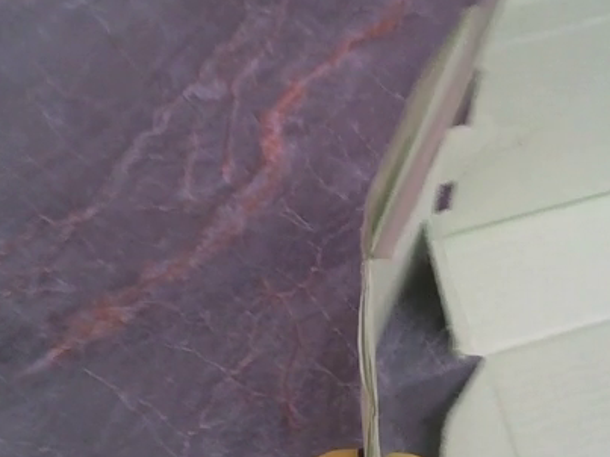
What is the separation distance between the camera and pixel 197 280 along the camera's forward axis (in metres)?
0.181

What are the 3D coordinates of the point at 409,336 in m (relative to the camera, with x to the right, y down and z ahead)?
(0.032, 0.033, 0.178)

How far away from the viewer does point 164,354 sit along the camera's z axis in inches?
6.84

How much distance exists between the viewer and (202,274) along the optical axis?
0.182 m

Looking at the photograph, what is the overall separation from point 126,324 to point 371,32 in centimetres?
12.9

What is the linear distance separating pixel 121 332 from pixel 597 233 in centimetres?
15.1

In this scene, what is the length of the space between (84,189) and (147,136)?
1.01 inches

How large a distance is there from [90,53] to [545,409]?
0.184 metres

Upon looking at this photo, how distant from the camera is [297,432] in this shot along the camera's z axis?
16.7 centimetres

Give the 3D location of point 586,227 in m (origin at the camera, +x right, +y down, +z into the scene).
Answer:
(0.093, 0.000, 0.188)

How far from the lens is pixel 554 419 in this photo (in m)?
0.168

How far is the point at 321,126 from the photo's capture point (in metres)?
0.201

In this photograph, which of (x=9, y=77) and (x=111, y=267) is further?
(x=9, y=77)

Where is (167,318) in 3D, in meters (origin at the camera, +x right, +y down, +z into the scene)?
(-0.040, 0.027, 0.177)

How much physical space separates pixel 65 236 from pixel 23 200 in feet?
0.057

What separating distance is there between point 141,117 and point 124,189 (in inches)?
1.00

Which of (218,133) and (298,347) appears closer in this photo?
(298,347)

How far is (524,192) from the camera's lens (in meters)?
0.186

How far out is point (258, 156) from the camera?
0.196 m

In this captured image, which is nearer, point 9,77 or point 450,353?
point 450,353

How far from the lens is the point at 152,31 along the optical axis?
8.28 inches
